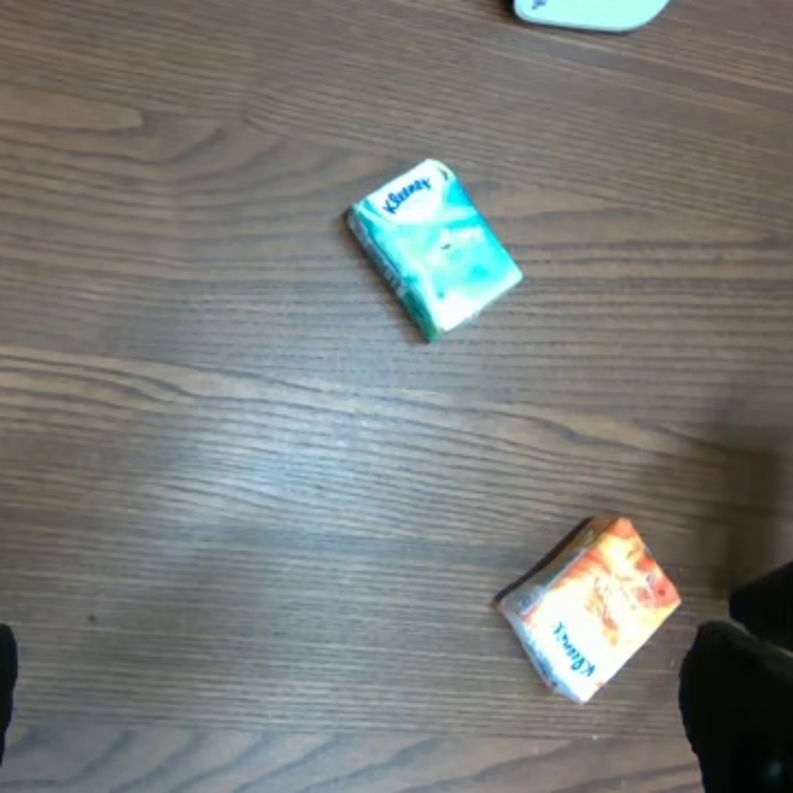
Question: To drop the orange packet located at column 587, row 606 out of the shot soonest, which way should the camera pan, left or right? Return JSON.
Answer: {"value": "left"}

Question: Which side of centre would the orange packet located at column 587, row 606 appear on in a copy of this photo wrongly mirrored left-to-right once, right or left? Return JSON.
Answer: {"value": "left"}

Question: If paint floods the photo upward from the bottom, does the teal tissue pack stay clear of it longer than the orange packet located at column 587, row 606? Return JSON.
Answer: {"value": "yes"}

